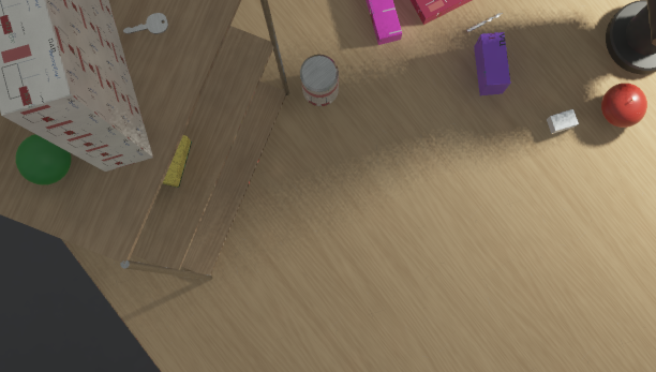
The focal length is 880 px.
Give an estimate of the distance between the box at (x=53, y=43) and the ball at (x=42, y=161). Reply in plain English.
The distance from the box at (x=53, y=43) to the ball at (x=42, y=161) is 26 cm.
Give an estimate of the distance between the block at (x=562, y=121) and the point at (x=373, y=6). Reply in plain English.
The distance from the block at (x=562, y=121) to the point at (x=373, y=6) is 40 cm.
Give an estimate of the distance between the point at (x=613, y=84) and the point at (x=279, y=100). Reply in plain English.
The distance from the point at (x=613, y=84) to the point at (x=279, y=100) is 62 cm.
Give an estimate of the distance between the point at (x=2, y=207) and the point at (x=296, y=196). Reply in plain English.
The distance from the point at (x=2, y=207) to the point at (x=296, y=196) is 70 cm.
